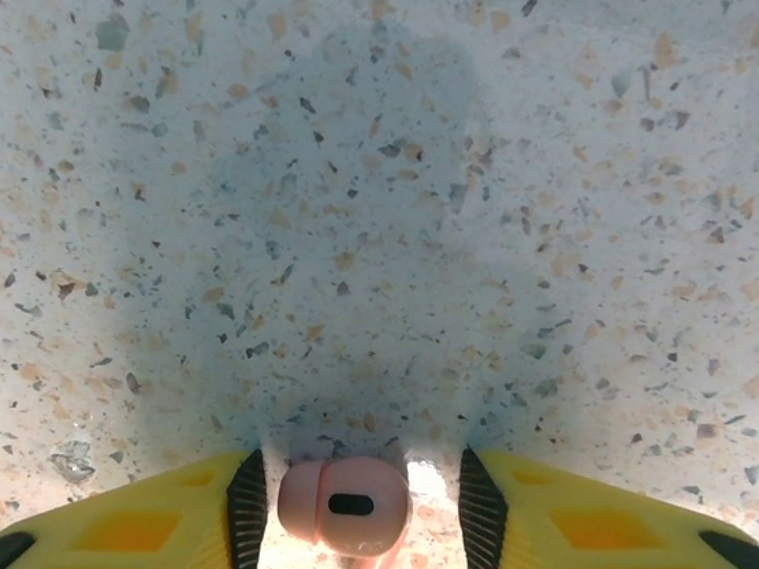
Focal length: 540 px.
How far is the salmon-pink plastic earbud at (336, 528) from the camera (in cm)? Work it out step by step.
Actual size ≈ 1.9 cm
Edges: (285, 528), (405, 528)
Apparent size = 405 - 285 = 120 px
Distance from the camera = focal length × actual size / apparent size = 540 × 1.9 / 120 = 8.6 cm
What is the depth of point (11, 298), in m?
0.086
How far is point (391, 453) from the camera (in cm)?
9.2
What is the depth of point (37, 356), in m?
0.088
